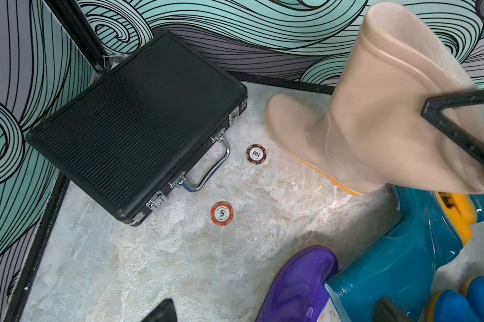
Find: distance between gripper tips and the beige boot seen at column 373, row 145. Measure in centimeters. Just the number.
19.0
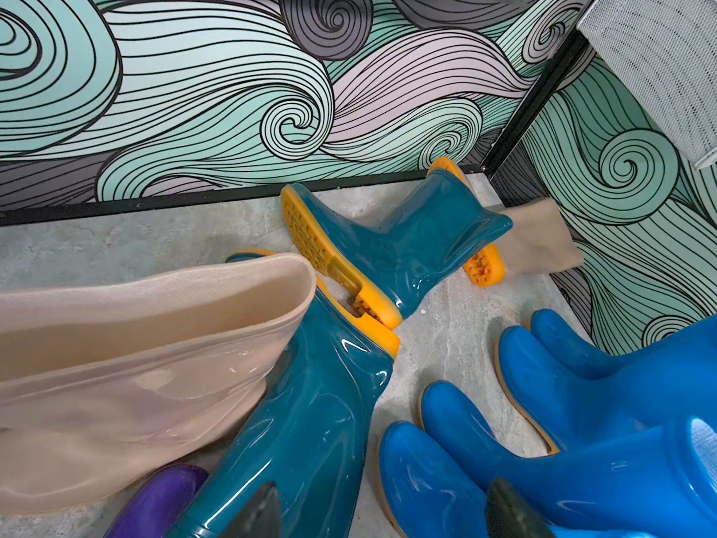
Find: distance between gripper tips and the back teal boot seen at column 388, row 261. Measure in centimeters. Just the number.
39.0
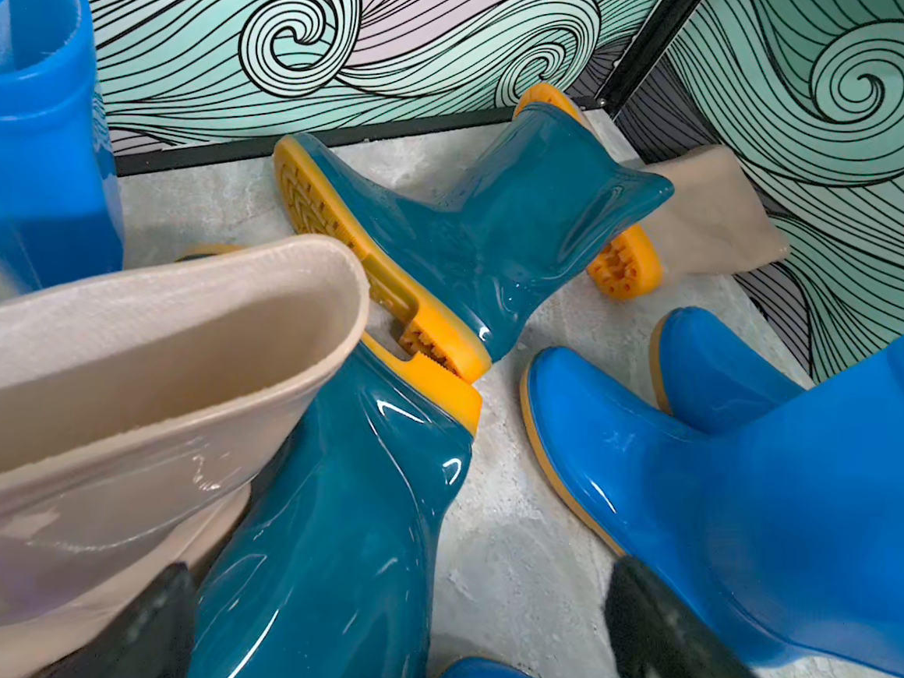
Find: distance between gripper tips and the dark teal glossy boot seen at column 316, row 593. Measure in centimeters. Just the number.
21.4
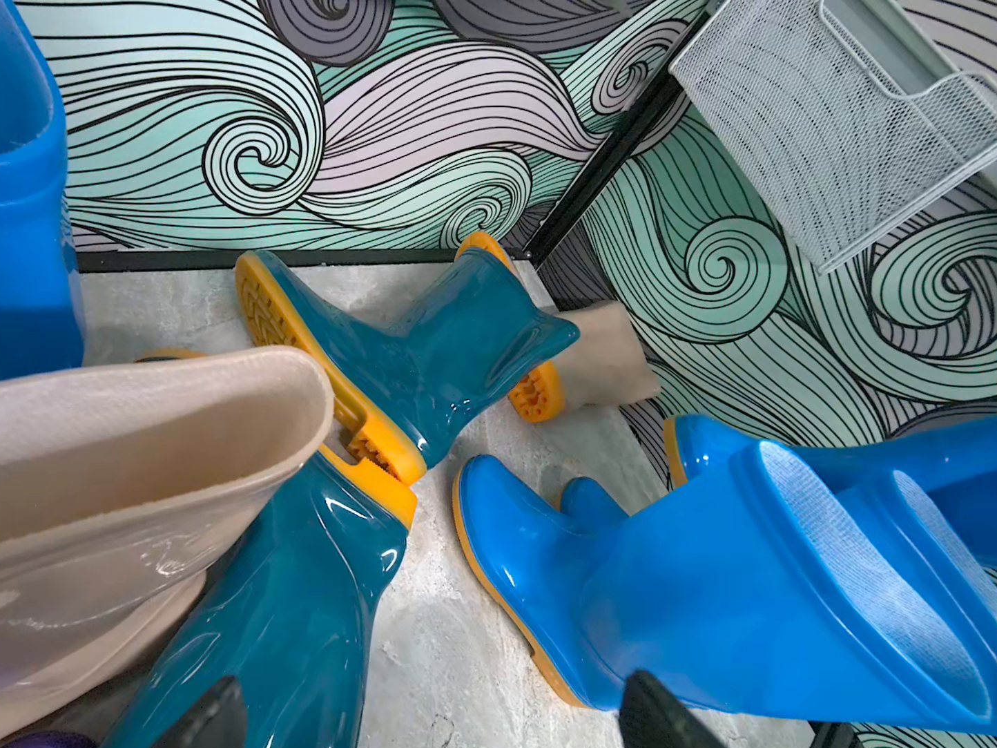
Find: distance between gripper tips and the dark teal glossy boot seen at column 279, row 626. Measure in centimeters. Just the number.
22.6
